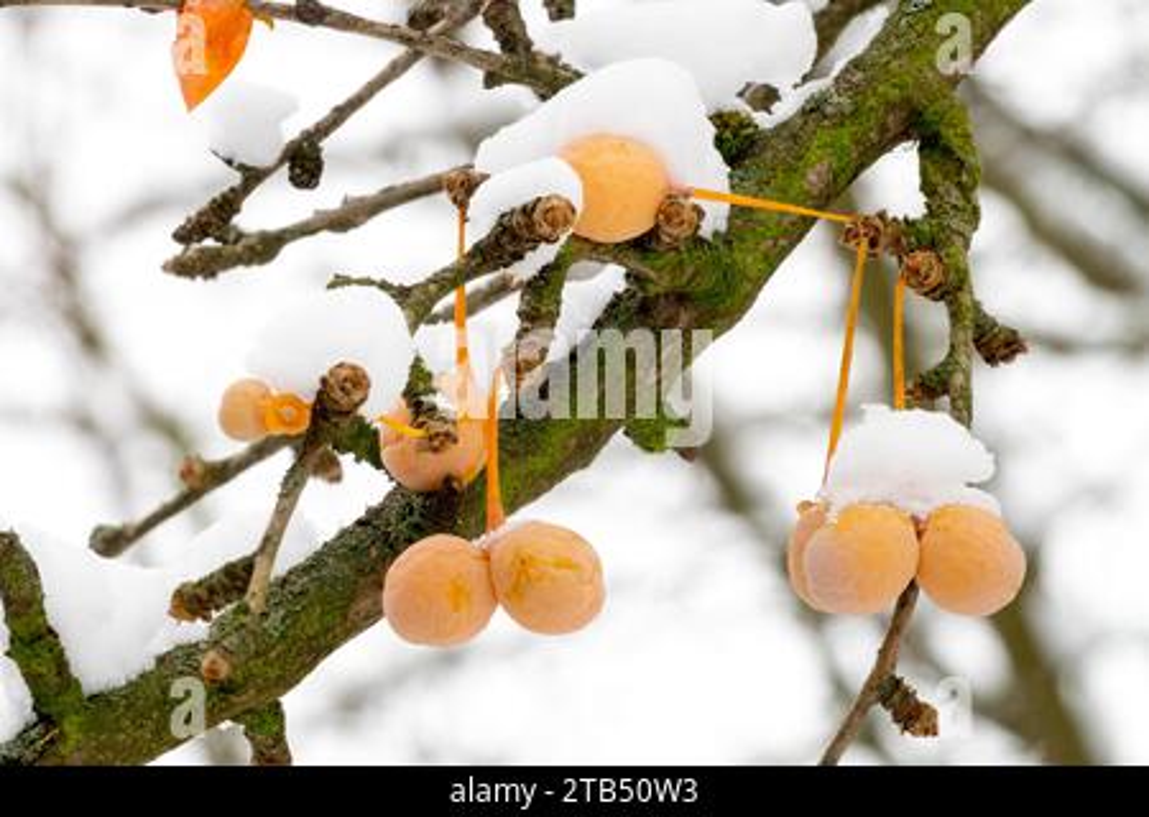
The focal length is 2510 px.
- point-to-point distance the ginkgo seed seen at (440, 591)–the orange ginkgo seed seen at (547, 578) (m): 0.023
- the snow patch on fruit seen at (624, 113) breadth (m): 0.050
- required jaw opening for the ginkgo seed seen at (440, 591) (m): 0.025
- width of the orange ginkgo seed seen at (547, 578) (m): 0.022
